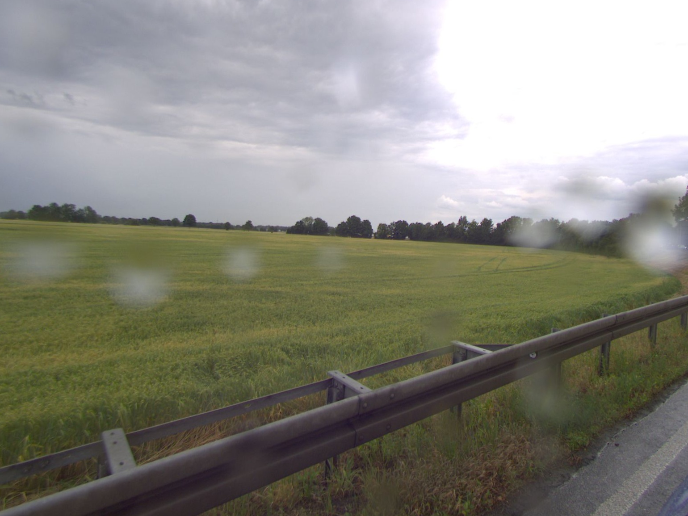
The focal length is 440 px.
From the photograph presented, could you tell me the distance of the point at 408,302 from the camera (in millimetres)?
17736

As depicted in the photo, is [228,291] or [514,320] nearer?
[514,320]

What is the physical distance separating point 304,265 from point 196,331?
2607cm

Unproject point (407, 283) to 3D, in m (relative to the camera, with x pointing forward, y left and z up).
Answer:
(26.03, -3.76, -1.42)

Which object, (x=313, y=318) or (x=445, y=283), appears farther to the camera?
(x=445, y=283)

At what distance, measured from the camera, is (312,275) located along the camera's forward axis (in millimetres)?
27469

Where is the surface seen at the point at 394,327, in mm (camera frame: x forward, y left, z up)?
(11558, -1329, -1735)

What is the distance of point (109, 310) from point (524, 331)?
11454mm

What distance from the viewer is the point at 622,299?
19.4 metres

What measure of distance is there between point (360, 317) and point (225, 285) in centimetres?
863

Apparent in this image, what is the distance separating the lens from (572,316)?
14.2 metres

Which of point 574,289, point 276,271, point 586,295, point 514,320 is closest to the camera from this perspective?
point 514,320

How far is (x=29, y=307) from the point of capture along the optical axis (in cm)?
1299

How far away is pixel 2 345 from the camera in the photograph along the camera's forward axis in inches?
352

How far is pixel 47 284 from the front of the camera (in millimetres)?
18081

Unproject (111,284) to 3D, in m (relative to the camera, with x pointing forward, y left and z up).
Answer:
(18.82, 9.74, -1.08)

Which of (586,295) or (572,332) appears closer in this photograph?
(572,332)

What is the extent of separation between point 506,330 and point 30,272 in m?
22.1

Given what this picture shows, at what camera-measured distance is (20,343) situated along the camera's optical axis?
9.06 m

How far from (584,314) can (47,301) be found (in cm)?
1749

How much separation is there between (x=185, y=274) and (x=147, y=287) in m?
7.60

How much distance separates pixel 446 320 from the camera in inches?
514

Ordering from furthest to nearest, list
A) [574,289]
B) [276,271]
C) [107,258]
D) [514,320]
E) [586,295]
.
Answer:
[107,258] → [276,271] → [574,289] → [586,295] → [514,320]
